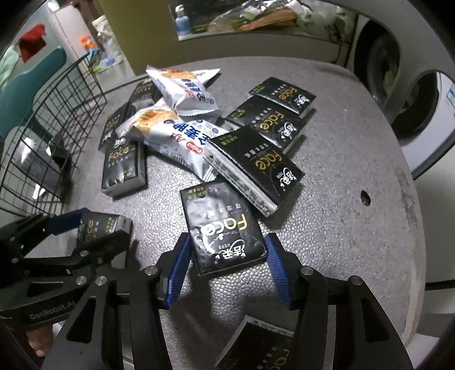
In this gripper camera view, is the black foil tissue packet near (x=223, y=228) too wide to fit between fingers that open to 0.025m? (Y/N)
Y

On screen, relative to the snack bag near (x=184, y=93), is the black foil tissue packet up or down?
Down

